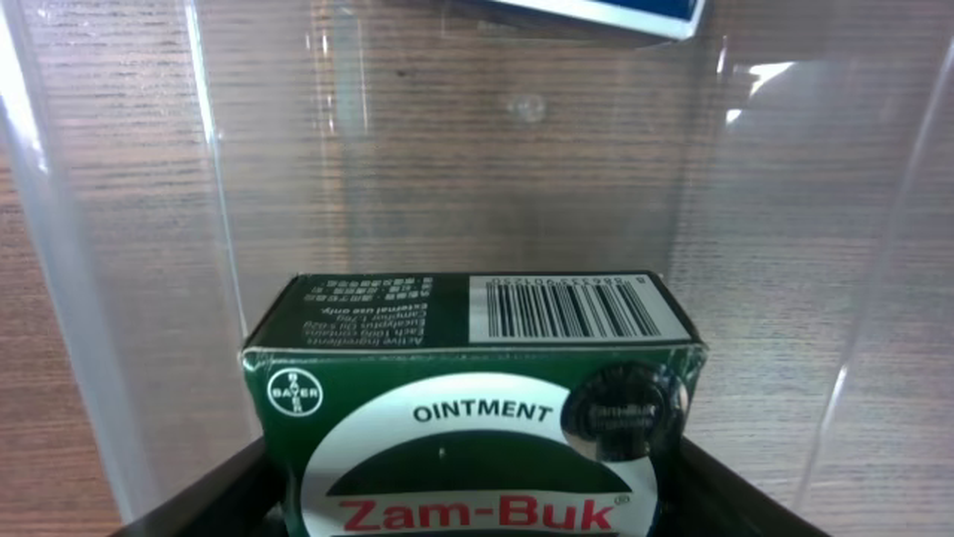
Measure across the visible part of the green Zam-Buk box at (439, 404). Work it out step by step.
True size: about 6.2 cm
Edges: (257, 405), (688, 403)
Size in the image = sqrt((688 - 257)^2 + (405 - 403)^2) = 431 px
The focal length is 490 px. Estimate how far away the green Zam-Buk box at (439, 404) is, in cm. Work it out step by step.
Depth = focal length * true size / size in the image = 490 * 6.2 / 431 = 7.0 cm
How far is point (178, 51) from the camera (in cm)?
13.6
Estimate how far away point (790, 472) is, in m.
0.200
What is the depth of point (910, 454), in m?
0.200
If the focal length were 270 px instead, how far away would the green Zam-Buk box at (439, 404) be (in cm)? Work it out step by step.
Depth = focal length * true size / size in the image = 270 * 6.2 / 431 = 3.9 cm
